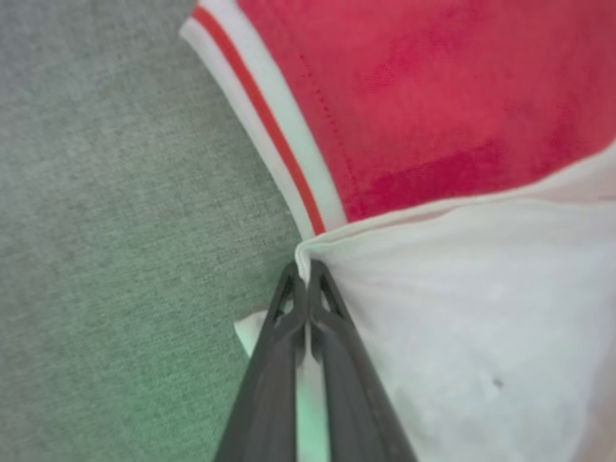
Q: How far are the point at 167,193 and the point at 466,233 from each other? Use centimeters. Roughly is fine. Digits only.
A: 9
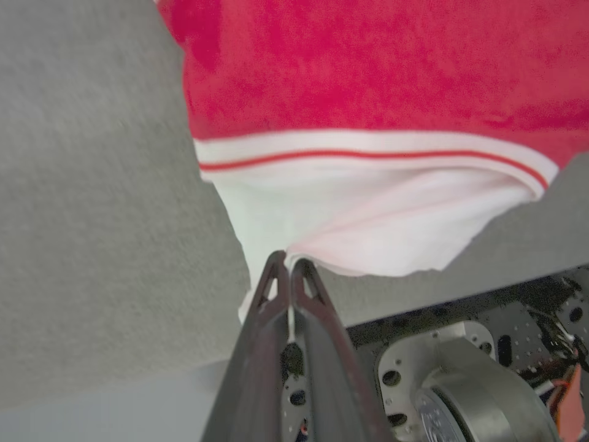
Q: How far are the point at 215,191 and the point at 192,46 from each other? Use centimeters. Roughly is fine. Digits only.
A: 6
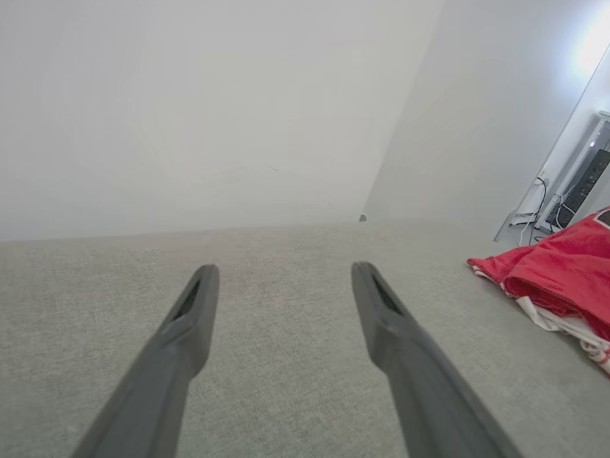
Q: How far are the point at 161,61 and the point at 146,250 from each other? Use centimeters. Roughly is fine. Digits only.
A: 25
